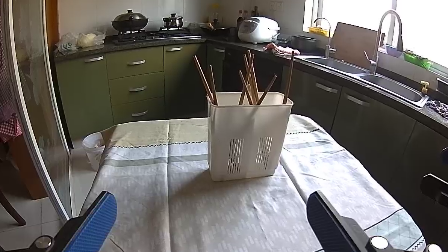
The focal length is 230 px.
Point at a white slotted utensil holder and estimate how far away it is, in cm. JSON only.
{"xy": [249, 136], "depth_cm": 39.1}
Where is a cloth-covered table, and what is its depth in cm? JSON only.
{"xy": [213, 245], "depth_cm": 30.9}
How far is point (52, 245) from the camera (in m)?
0.06
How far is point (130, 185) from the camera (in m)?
0.41
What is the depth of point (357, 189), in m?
0.41
